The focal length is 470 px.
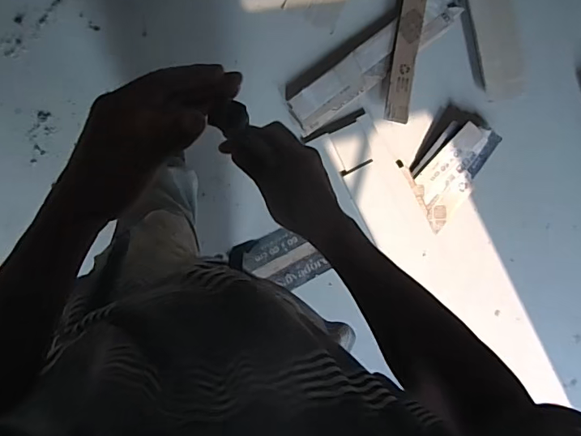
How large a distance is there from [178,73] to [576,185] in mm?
1572

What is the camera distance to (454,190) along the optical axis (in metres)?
1.422

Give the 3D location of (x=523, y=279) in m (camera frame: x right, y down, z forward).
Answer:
(0.795, 0.201, 1.629)

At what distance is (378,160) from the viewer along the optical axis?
4.505ft

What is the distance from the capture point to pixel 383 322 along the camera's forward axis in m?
0.484

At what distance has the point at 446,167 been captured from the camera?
1.400 m

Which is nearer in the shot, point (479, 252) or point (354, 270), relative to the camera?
point (354, 270)

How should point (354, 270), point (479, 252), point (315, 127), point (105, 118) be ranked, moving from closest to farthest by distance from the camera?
point (105, 118) < point (354, 270) < point (315, 127) < point (479, 252)

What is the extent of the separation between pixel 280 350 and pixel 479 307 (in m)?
1.271

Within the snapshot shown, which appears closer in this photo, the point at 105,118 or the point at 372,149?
the point at 105,118

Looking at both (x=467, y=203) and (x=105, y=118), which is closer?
(x=105, y=118)

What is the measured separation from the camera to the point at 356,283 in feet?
1.594

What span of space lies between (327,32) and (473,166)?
1.955ft

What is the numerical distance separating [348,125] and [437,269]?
50.8 cm

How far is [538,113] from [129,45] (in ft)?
4.292

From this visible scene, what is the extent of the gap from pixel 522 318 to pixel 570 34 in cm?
92.5

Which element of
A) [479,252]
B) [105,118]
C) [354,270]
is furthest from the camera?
[479,252]

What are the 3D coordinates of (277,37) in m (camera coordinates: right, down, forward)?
(-0.036, -0.527, 1.323)

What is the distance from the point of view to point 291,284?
135.6 cm

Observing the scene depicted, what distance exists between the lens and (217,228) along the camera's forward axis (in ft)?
4.269

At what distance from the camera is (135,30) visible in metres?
1.280

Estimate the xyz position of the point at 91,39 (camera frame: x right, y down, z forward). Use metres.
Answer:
(-0.546, -0.493, 1.254)

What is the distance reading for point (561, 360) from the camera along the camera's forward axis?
160.1cm
